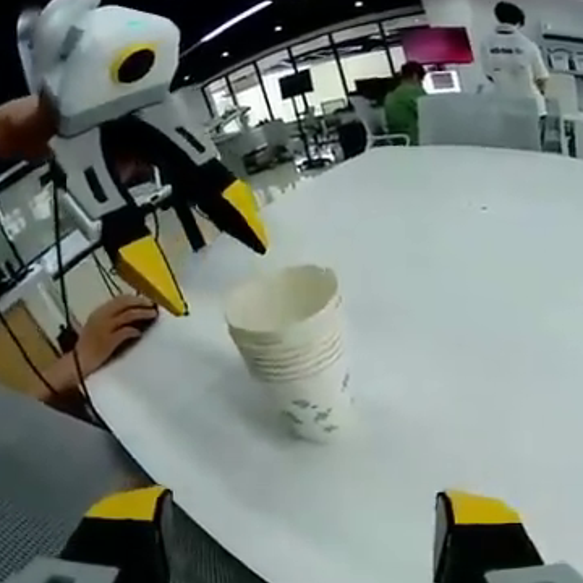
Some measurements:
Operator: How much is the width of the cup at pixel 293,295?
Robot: 2.5 inches.
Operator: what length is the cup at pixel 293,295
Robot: 4.8 inches.
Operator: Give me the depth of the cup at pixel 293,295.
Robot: 9.7 inches.
